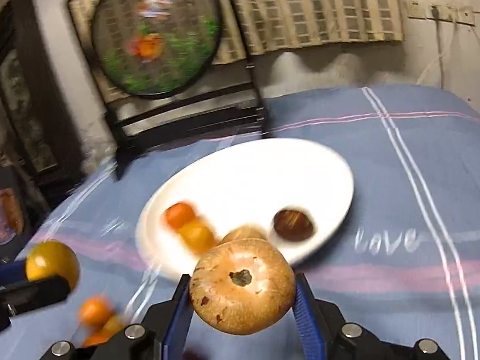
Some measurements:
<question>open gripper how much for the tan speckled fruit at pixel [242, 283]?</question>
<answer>~4.3 cm</answer>
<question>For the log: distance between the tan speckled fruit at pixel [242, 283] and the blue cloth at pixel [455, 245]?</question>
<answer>~21.4 cm</answer>
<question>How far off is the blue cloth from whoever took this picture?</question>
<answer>~18.8 cm</answer>
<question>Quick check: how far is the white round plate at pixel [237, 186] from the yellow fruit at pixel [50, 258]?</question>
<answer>~27.1 cm</answer>
